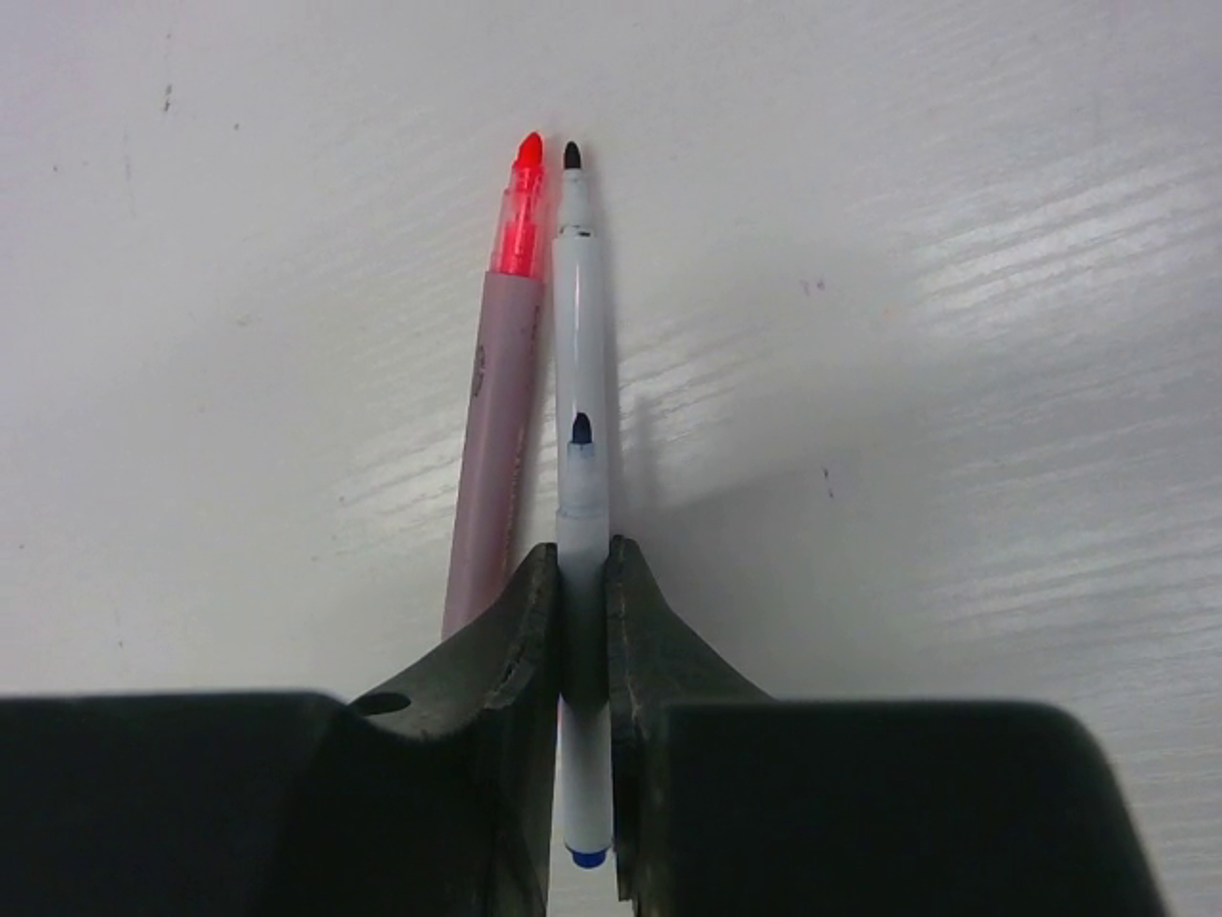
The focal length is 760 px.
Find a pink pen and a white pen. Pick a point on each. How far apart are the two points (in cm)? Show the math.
Pink pen: pixel (501, 383), depth ≈ 14.4 cm
White pen: pixel (577, 344), depth ≈ 14.0 cm
Gap in the image plane ≈ 1.6 cm
Depth gap = 14.4 - 14.0 = 0.4 cm
Straight-line distance = √(gap in the image plane² + depth gap²) = √(1.6² + 0.4²) = 1.6 cm
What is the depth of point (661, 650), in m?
0.096
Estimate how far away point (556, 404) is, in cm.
14.4
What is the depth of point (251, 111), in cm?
15.7
